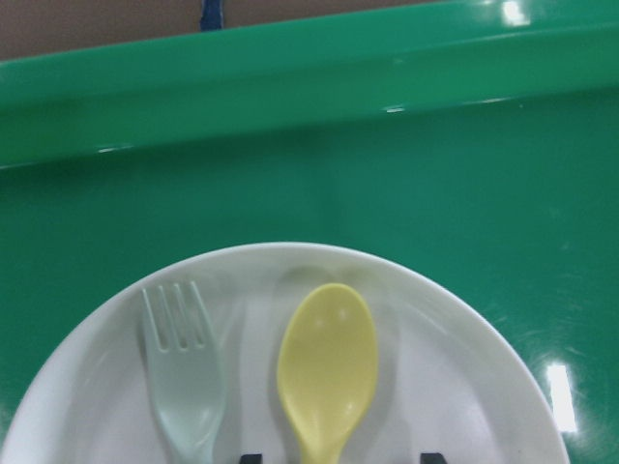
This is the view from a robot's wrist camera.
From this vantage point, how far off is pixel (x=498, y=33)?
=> 13.4cm
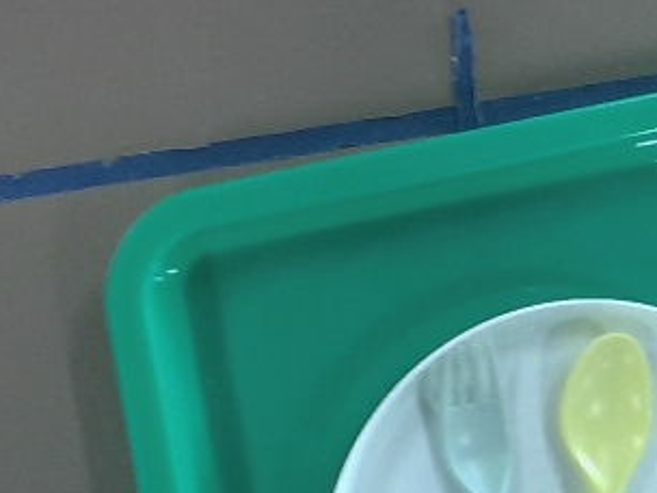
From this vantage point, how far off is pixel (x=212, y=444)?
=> 36.7cm
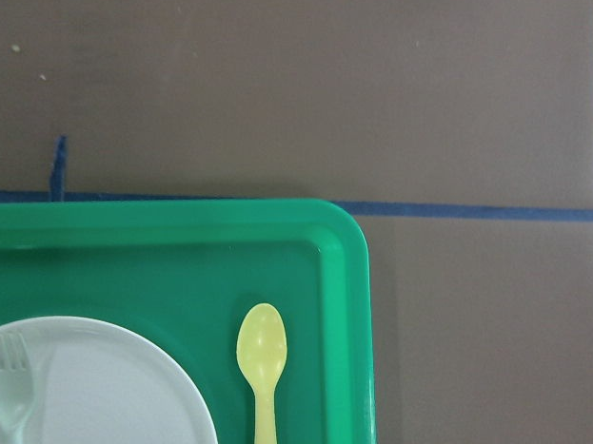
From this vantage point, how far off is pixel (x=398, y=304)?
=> 31.6cm
